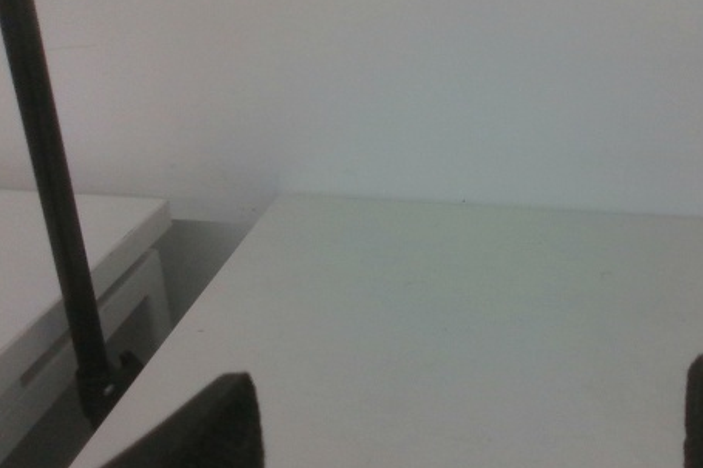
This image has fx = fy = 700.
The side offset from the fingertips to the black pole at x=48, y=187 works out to 0.253 meters to the left.
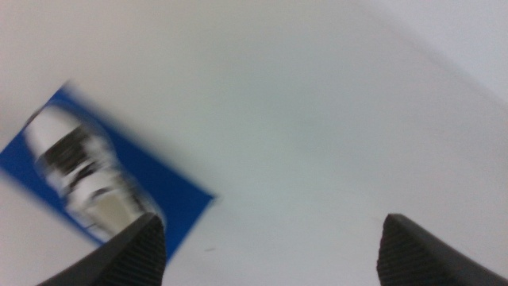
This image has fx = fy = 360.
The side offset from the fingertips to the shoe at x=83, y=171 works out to 0.150 meters to the left.
